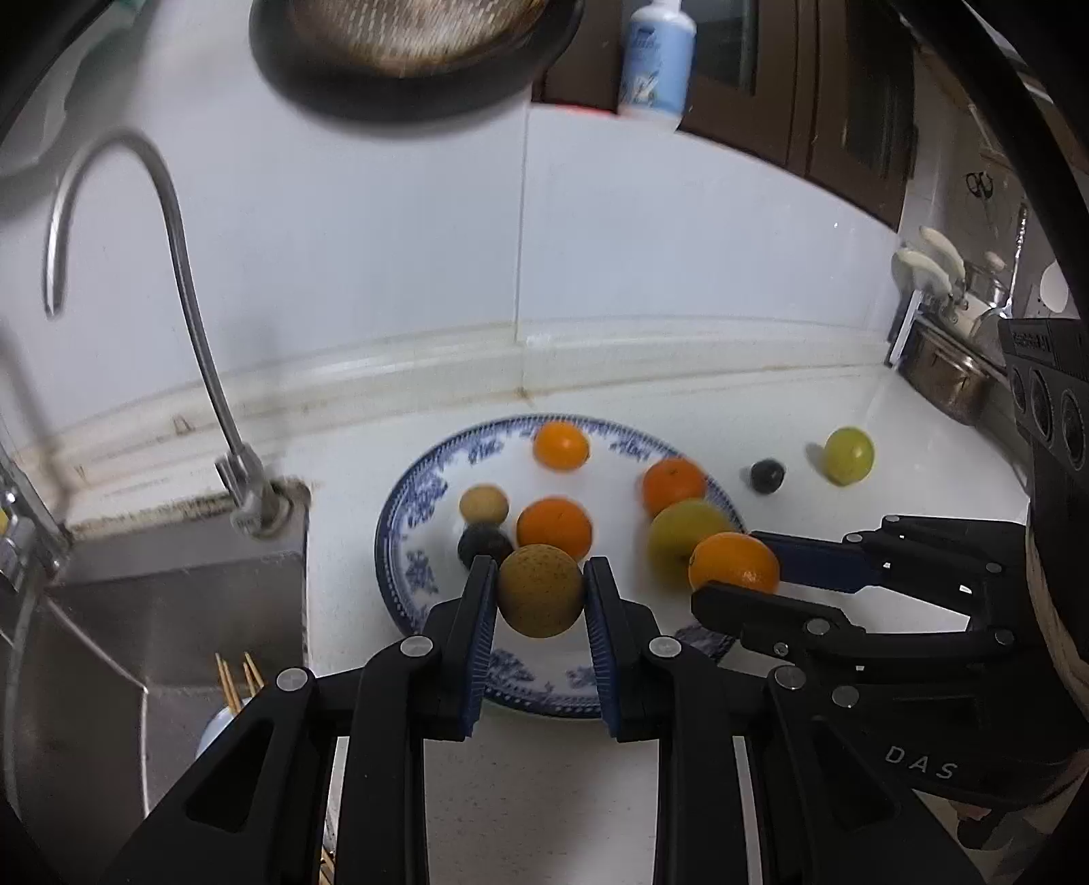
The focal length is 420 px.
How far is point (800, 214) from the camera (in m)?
0.352
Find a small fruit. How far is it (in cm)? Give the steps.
Location: (550, 521)
Edge pixels: (519, 516), (592, 534)
Span in pixels = sqrt((592 - 519)^2 + (534 - 516)^2) = 75 px
Actual span: about 3.9 cm
Depth = focal length * actual span / span in pixels = 420 * 3.9 / 75 = 21.8 cm
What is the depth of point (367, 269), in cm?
26.9
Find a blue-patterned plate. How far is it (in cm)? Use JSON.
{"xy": [546, 677], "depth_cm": 17.2}
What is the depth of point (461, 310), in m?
0.318
